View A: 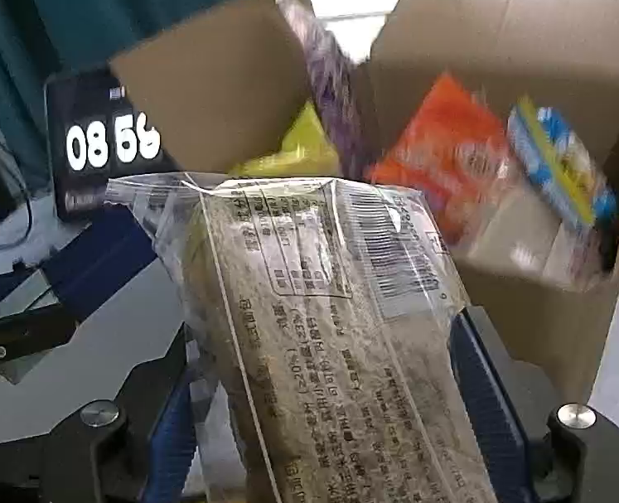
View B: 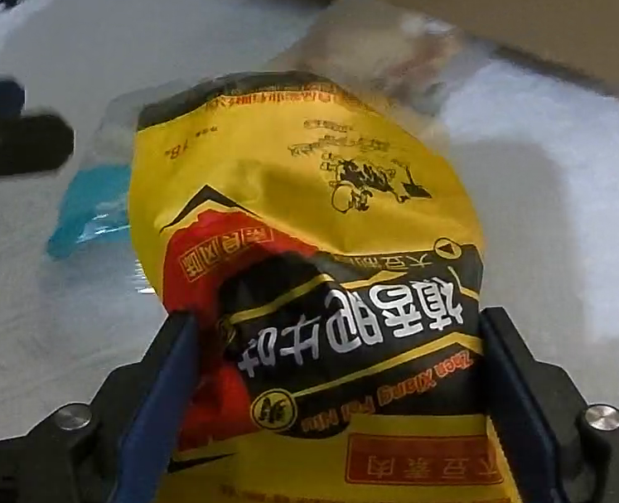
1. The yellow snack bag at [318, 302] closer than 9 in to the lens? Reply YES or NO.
YES.
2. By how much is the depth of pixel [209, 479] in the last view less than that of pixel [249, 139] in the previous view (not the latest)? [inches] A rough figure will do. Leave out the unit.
11
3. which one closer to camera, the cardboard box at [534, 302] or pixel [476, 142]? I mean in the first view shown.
cardboard box at [534, 302]
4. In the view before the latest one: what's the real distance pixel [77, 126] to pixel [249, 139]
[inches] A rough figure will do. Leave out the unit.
11
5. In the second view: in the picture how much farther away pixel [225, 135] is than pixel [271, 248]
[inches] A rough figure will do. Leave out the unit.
1
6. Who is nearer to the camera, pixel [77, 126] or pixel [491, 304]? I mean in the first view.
pixel [491, 304]
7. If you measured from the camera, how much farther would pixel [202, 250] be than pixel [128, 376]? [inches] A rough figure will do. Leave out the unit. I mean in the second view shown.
1
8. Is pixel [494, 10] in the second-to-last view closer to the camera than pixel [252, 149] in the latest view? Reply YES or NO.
NO.
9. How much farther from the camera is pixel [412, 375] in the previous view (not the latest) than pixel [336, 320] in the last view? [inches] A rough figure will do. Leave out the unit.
1
